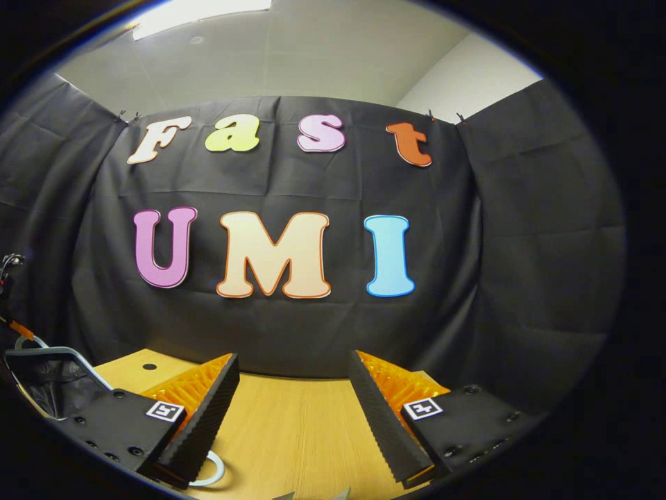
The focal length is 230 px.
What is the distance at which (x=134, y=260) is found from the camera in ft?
1.990

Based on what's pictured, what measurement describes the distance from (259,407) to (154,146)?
132.5cm

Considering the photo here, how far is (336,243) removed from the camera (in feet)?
2.426

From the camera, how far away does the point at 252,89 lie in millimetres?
1652

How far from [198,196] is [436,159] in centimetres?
103.9

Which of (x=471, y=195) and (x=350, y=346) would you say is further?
(x=471, y=195)

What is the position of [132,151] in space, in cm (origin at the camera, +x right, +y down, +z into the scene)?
(-100.5, -61.1, 67.6)

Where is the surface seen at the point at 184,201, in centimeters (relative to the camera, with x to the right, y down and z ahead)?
(-54.5, -21.4, 67.7)

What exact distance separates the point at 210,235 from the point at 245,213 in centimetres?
15.1

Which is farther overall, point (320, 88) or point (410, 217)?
point (320, 88)

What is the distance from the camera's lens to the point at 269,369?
2.172 feet

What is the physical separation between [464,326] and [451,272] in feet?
0.956

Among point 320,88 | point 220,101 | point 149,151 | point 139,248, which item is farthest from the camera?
point 320,88

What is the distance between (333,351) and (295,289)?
284 millimetres

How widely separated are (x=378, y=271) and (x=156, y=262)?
0.807 metres

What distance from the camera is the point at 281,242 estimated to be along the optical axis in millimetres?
710

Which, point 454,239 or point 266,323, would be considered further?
point 454,239

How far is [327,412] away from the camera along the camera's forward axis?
488 mm

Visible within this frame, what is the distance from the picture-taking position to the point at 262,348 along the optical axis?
65.8 cm

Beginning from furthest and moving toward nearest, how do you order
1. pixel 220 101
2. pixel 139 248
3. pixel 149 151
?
pixel 220 101 → pixel 149 151 → pixel 139 248

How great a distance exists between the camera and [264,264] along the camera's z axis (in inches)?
27.02

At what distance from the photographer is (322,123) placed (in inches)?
33.01

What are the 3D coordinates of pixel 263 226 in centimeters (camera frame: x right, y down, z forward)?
(-23.0, -9.0, 71.5)
